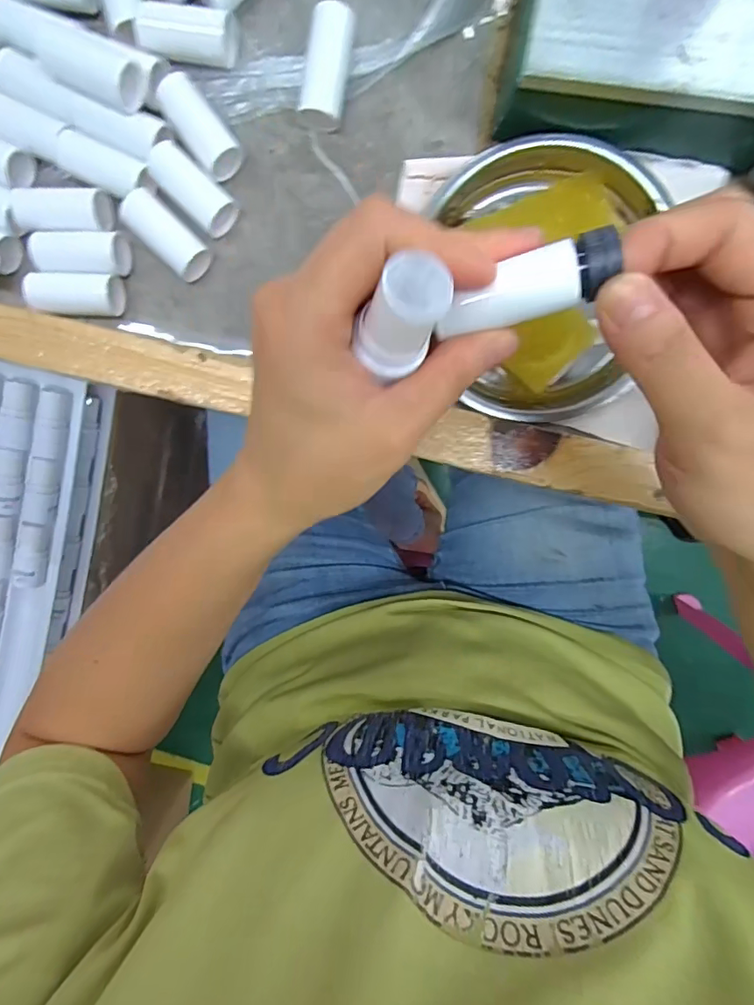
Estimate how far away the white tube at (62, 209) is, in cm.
26.2
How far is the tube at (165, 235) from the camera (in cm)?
26.3
